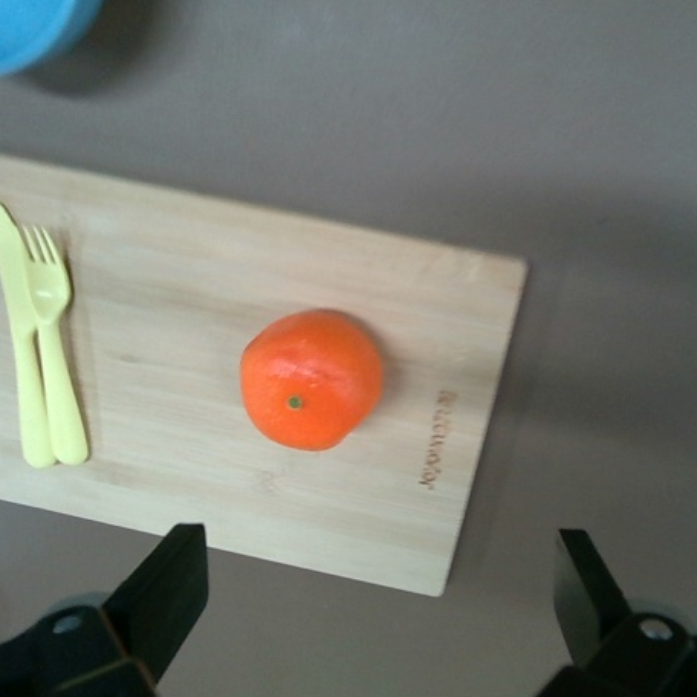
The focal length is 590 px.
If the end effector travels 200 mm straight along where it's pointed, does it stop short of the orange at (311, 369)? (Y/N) N.
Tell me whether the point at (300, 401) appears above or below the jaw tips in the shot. Above.
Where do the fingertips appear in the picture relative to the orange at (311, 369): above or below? Below.
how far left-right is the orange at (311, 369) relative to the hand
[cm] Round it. 4 cm to the left.
